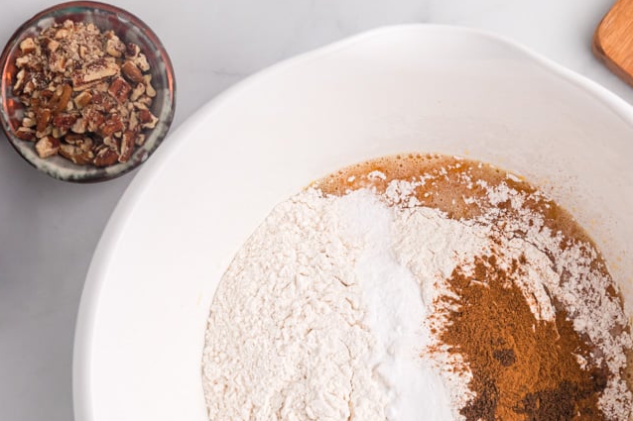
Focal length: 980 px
- Is point (323, 80) or point (565, 29) the nearer one? Tell me briefly.
- Point (323, 80).
- How far into the scene is the bowl of chopped pecan at (83, 91), counting from the camera? Tell me briefly.
- Estimated at 32.1 cm.
- How far off is point (218, 306) from whoever took this picture? Tell me briefly.
- About 33.1 cm from the camera.
- What is the distance between the camera and point (544, 342)? Tell me briefly.
- 32.5 cm or so.
